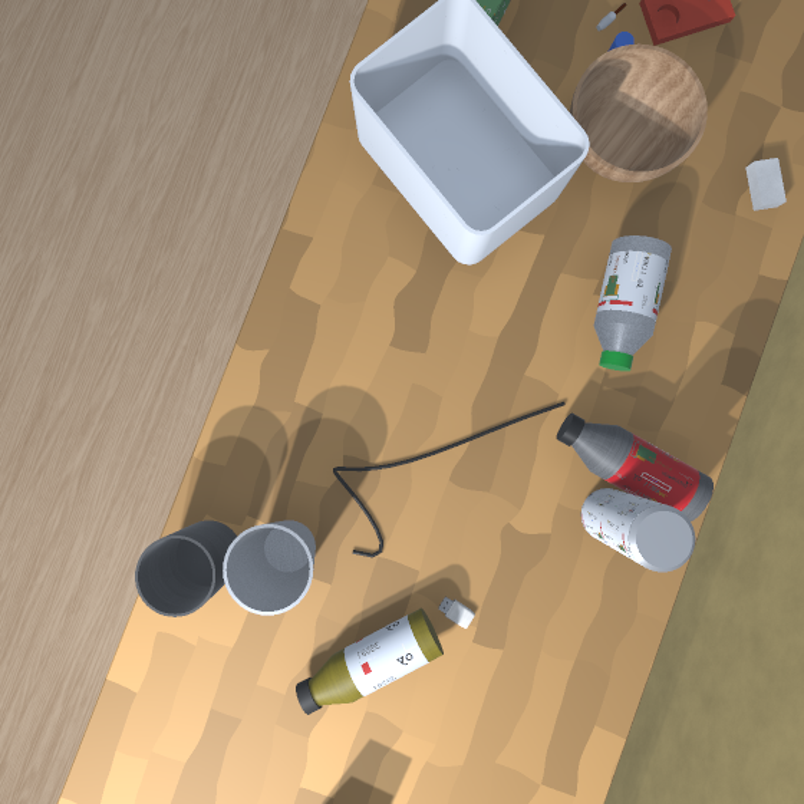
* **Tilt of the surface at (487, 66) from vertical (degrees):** 0
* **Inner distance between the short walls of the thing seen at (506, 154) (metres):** 0.184
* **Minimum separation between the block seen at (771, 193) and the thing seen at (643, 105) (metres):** 0.079
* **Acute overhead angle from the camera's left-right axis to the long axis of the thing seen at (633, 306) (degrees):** 77
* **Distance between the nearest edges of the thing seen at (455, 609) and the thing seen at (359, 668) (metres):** 0.013
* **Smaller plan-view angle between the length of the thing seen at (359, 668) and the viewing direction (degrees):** 64
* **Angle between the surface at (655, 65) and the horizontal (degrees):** 78
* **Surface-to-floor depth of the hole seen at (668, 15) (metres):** 0.007
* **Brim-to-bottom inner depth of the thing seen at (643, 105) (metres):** 0.055
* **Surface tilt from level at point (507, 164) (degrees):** 0
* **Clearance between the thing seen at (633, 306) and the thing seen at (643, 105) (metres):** 0.054
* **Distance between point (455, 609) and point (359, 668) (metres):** 0.109
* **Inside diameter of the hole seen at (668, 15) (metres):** 0.024
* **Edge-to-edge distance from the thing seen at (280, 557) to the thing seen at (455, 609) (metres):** 0.134
